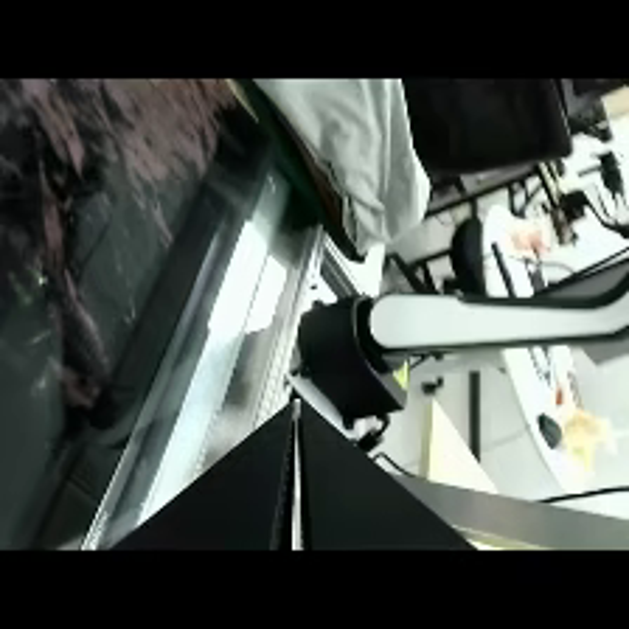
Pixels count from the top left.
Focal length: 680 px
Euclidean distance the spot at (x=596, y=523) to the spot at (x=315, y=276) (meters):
0.455
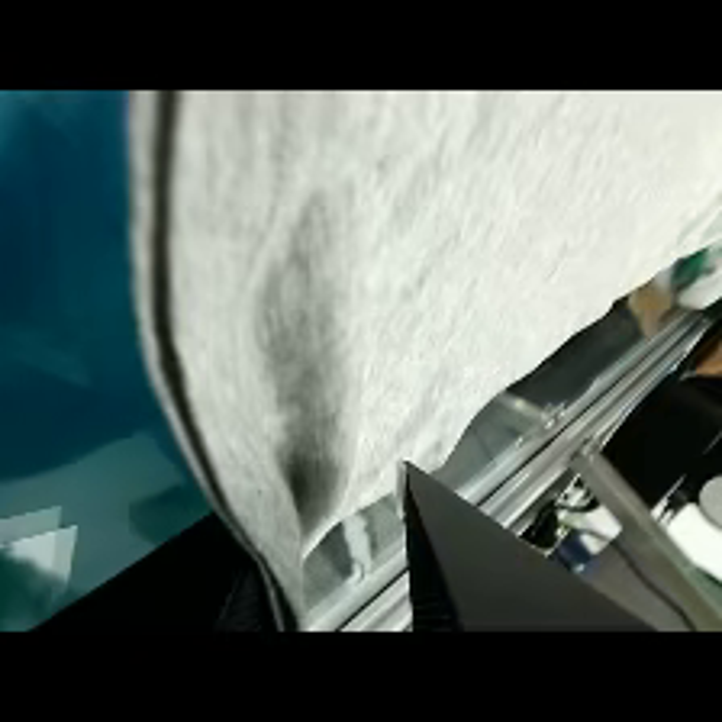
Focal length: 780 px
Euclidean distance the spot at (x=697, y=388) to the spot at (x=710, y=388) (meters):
0.011
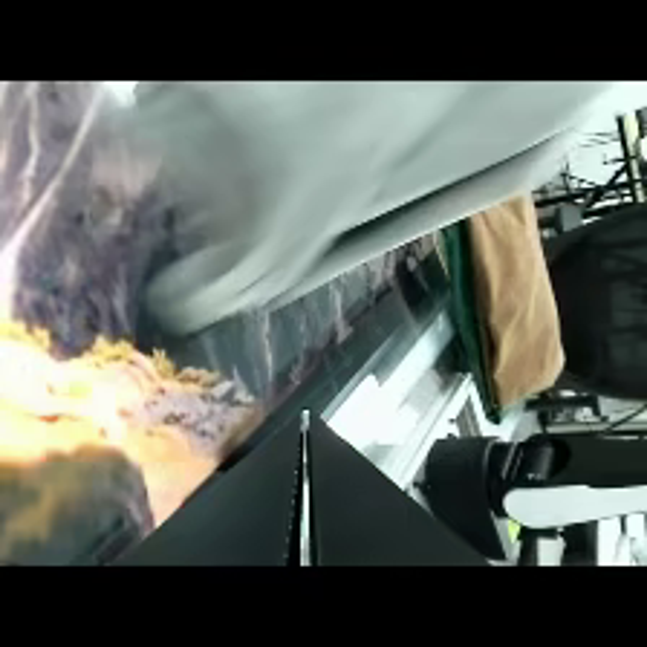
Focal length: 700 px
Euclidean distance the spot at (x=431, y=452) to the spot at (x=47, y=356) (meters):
0.492
